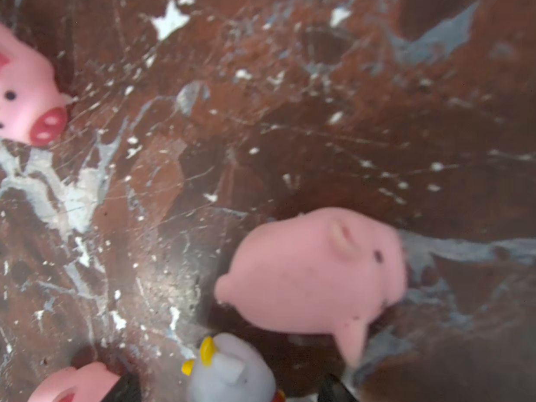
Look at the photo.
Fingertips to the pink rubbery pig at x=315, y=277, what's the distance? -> Approximately 0.049 m
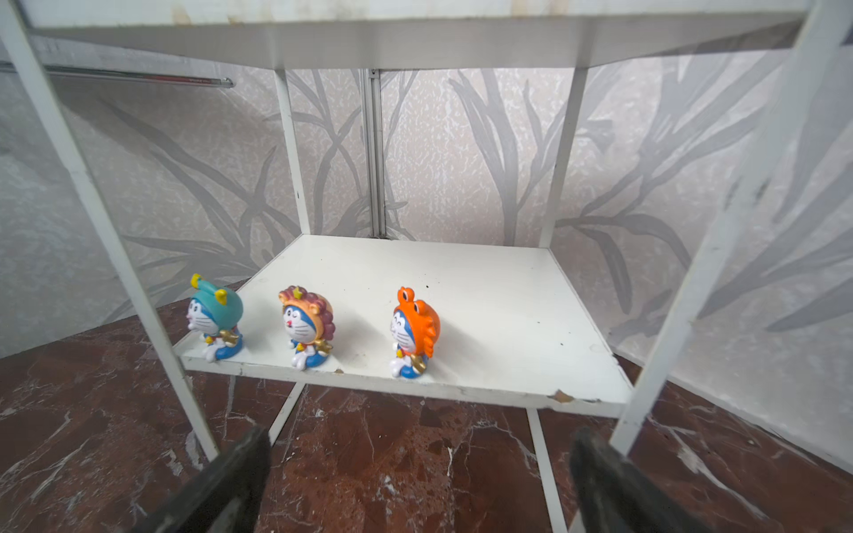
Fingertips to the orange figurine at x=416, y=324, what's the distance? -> Approximately 0.068 m
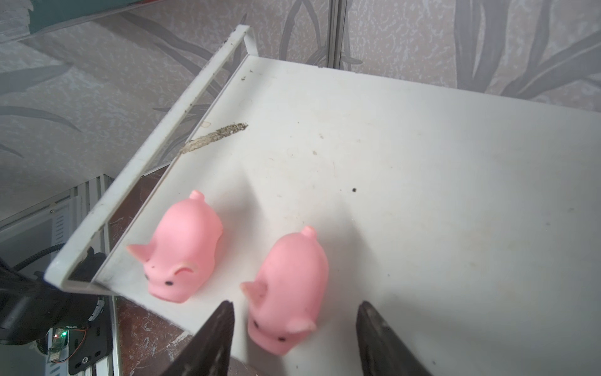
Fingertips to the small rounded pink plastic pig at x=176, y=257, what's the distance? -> Approximately 0.055 m
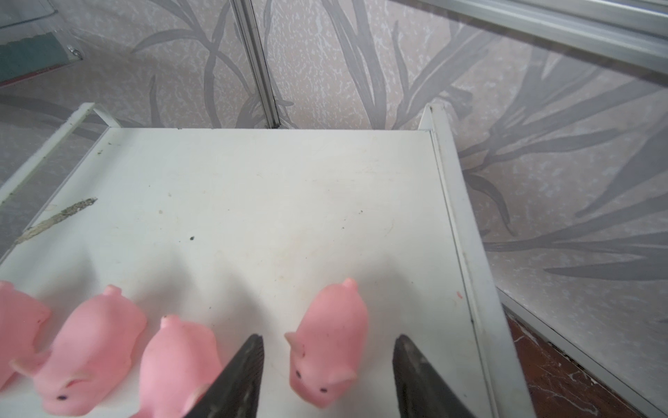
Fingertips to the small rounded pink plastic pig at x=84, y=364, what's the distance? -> Approximately 0.101 m
